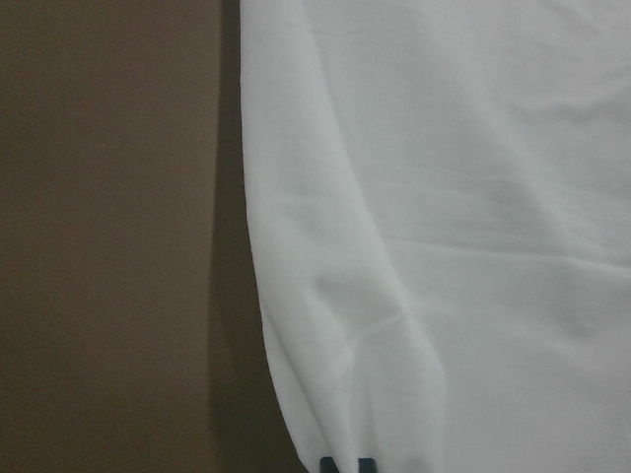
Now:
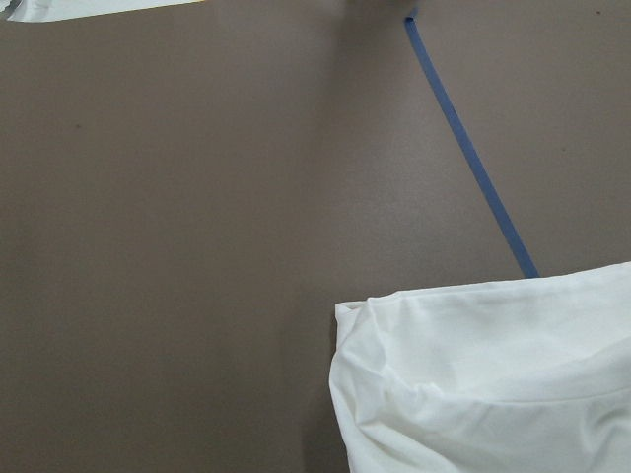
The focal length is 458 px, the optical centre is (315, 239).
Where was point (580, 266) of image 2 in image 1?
out of view
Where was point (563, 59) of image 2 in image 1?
out of view
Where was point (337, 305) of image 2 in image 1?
out of view
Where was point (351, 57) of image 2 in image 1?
out of view
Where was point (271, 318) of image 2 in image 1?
out of view
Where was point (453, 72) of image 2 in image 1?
out of view
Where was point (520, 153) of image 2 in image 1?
out of view
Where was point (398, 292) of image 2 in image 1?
out of view
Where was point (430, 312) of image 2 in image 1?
out of view
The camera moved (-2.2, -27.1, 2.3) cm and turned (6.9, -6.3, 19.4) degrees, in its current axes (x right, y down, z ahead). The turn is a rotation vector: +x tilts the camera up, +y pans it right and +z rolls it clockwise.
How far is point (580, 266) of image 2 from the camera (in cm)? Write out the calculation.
Match in image 1: out of view, so can't triangulate
Estimated depth ~ 30.8 cm
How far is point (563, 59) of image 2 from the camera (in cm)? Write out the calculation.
Match in image 1: out of view, so can't triangulate
Estimated depth ~ 39.3 cm
